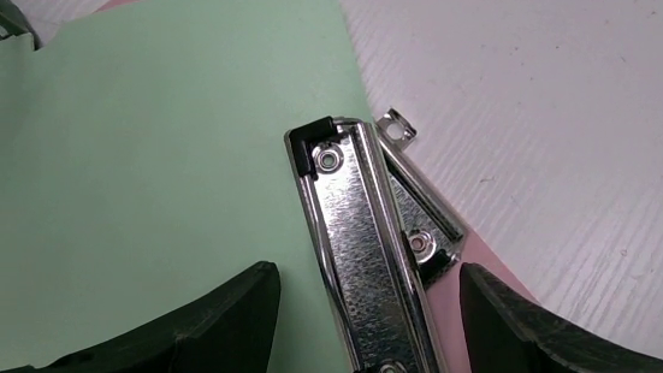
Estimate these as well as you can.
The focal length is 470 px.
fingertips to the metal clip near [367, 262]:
0.1 in
